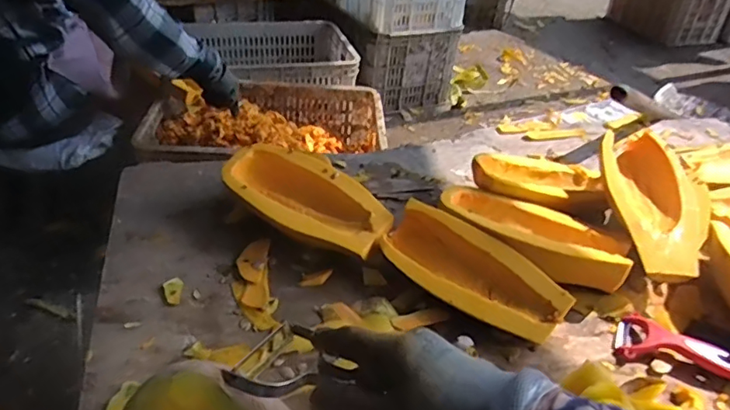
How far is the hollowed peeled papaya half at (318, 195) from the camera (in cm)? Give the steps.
Edge pixels: (236, 152), (376, 243)
True size ≈ 22.7 cm
Apparent size = sqrt((376 - 236)^2 + (243 - 152)^2) = 167 px
Focal length ≈ 540 px
Depth = focal length * true size / apparent size = 540 * 22.7 / 167 = 73.4 cm
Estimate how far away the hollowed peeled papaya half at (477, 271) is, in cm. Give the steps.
Edge pixels: (396, 226), (561, 320)
True size ≈ 23.2 cm
Apparent size = sqrt((561 - 396)^2 + (320 - 226)^2) = 190 px
Depth = focal length * true size / apparent size = 540 * 23.2 / 190 = 65.9 cm
